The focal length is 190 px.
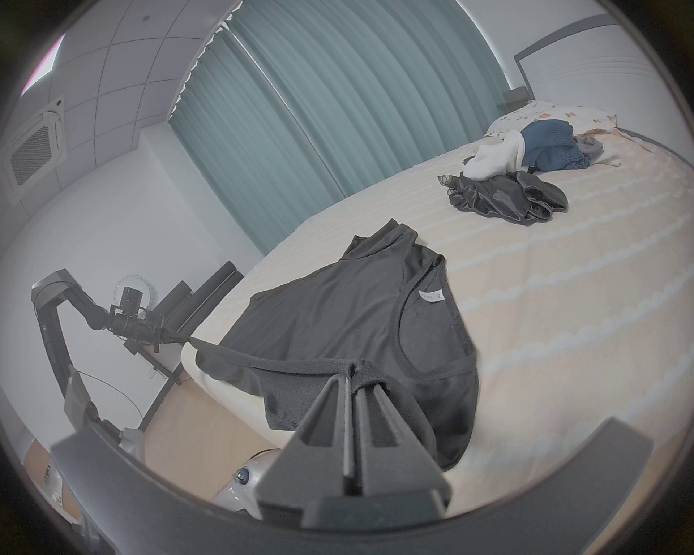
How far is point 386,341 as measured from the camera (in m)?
0.212

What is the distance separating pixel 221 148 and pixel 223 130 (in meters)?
0.224

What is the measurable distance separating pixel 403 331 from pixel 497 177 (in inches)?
14.22

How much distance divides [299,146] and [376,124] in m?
0.745

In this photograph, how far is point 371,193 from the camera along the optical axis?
108.4cm

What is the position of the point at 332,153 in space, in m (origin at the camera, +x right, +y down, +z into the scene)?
(-0.128, -1.123, 1.518)

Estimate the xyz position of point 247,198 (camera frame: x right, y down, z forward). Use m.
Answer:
(-1.265, -1.004, 2.128)

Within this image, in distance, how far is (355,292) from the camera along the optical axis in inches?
13.00

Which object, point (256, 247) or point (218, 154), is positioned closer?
point (218, 154)

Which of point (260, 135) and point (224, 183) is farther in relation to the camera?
point (224, 183)

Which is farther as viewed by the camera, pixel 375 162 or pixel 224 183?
pixel 224 183

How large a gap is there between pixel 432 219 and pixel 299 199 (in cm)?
183.5

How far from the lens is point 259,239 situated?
8.362ft

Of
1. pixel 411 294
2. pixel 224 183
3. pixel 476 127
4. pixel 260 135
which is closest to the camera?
pixel 411 294

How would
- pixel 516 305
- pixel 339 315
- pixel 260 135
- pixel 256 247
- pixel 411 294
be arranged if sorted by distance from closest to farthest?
pixel 516 305
pixel 411 294
pixel 339 315
pixel 260 135
pixel 256 247

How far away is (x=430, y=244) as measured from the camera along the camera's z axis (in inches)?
12.88

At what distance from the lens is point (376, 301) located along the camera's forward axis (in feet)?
0.924

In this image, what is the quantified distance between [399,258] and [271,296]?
39.1 cm

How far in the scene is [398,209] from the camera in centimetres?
57.4

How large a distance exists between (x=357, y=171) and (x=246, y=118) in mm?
1341

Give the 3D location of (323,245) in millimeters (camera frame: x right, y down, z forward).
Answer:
(-84, -117, 686)

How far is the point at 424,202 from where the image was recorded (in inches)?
19.95

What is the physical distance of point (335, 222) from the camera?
0.907 m
